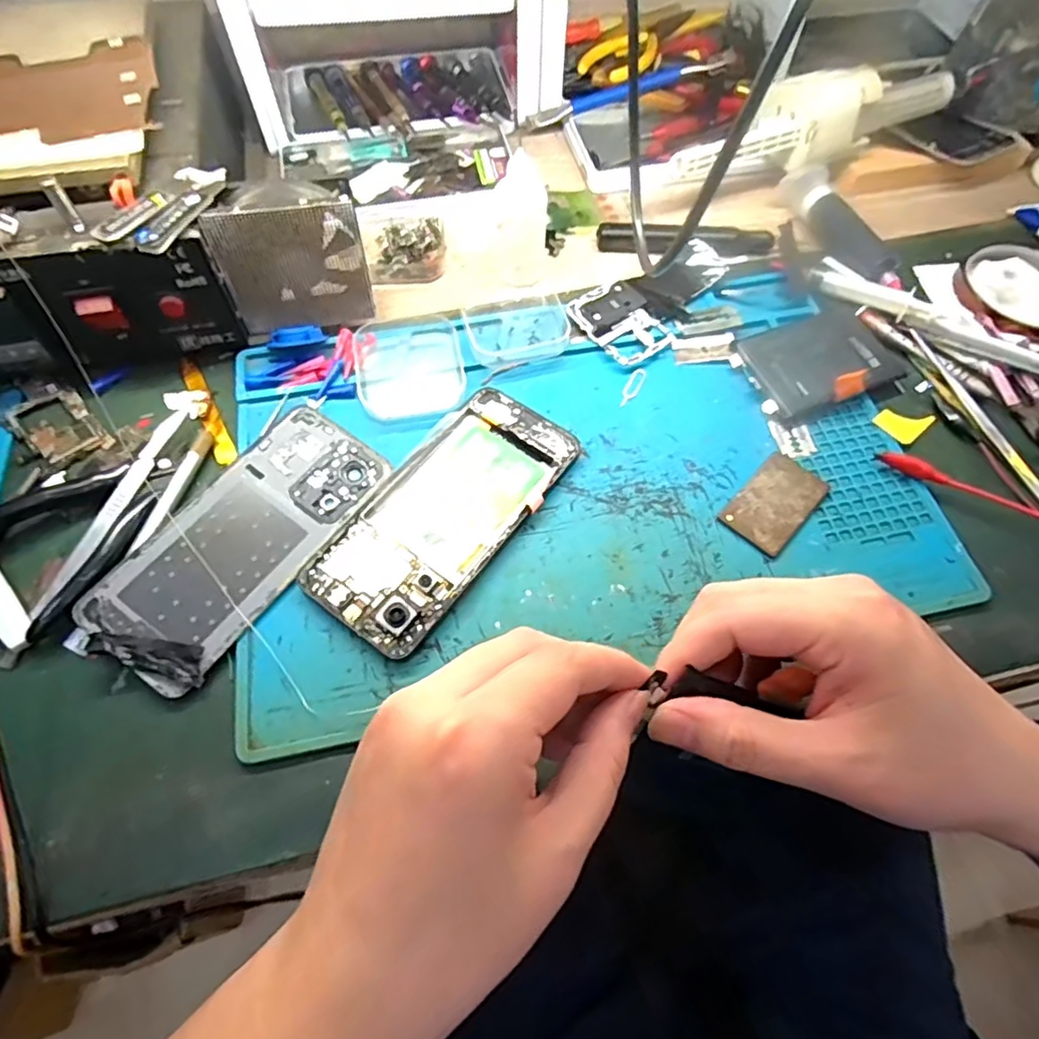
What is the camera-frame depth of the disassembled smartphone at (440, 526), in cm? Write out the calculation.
Opposite edges: (534, 411), (347, 627)
Physical size across the line of sight ≈ 15.5 cm
Size in the image = √((534 - 347)² + (627 - 411)²) = 286 px
Focal length ≈ 610 px
Distance from the camera = focal length · physical size / size in the image = 610 · 15.5 / 286 = 33.1 cm
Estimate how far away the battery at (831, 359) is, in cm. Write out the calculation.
Opposite edges: (736, 342), (905, 375)
Physical size across the line of sight ≈ 10.8 cm
Size in the image = √((905 - 736)² + (375 - 342)²) = 172 px
Distance from the camera = focal length · physical size / size in the image = 610 · 10.8 / 172 = 38.3 cm
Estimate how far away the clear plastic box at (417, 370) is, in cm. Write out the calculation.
Opposite edges: (355, 371), (465, 372)
Physical size across the line of sight ≈ 6.7 cm
Size in the image = √((465 - 355)² + (372 - 371)²) = 110 px
Distance from the camera = focal length · physical size / size in the image = 610 · 6.7 / 110 = 37.2 cm
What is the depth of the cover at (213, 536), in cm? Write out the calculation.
Opposite edges: (336, 425), (121, 663)
Physical size across the line of sight ≈ 16.8 cm
Size in the image = √((336 - 121)² + (663 - 425)²) = 321 px
Distance from the camera = focal length · physical size / size in the image = 610 · 16.8 / 321 = 31.9 cm
